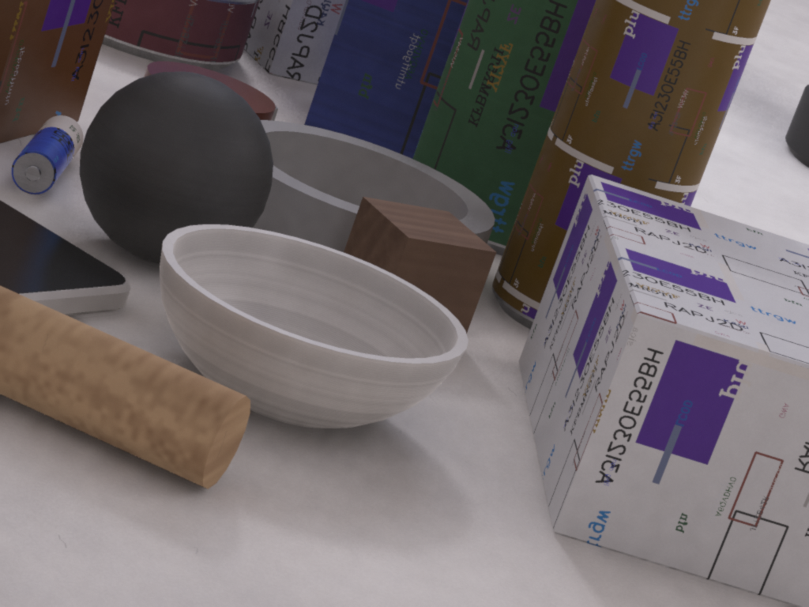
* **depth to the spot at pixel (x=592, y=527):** 67.0 cm
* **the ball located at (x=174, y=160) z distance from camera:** 73.6 cm
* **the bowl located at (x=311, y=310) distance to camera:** 72.7 cm
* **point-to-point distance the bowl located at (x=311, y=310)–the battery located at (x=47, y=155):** 11.5 cm
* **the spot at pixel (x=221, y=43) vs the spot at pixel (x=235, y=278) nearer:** The spot at pixel (x=235, y=278)
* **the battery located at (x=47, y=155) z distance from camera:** 78.7 cm
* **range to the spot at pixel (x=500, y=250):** 90.3 cm
